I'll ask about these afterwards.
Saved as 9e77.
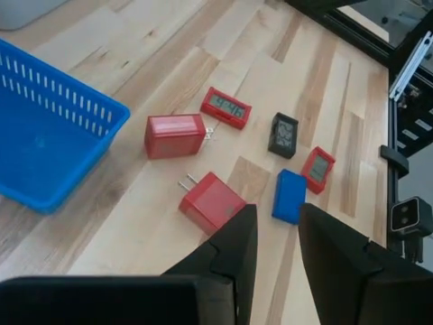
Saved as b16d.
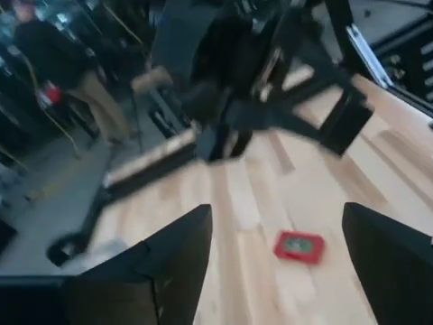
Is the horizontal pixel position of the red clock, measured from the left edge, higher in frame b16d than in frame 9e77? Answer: yes
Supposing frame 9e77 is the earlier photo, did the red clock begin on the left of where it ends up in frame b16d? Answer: yes
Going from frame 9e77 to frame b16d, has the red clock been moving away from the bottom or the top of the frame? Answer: the top
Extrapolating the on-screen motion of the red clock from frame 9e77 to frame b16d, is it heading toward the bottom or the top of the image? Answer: the bottom
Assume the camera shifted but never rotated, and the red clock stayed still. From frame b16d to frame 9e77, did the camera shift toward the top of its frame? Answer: no
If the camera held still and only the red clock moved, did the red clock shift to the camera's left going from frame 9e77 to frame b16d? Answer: no
